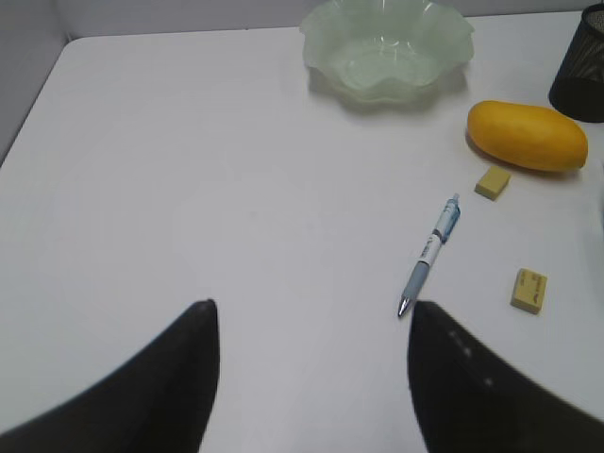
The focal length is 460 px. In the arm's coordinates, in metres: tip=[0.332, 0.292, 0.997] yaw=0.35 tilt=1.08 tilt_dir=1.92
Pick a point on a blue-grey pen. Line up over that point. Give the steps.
Blue-grey pen: at (430, 256)
Where the gripper would land: below the image
Gap right in the image ≈ 0.110 m
Gap up in the image ≈ 0.184 m
Image right, in the arm's axes = (cos(yaw), sin(yaw)) = (cos(0.35), sin(0.35)) = (0.939, 0.343)
Image up, in the arm's axes = (-sin(yaw), cos(yaw)) = (-0.343, 0.939)
Move = gap right · image right + gap up · image up = 0.110 · (0.939, 0.343) + 0.184 · (-0.343, 0.939) = (0.040, 0.211) m
New position = tip + move = (0.332, 0.292) + (0.040, 0.211) = (0.372, 0.503) m
Length of the move = √(0.040² + 0.211²) = 0.215 m
Lined up to begin with (within 0.02 m)? 0.215 ≥ 0.02, so no
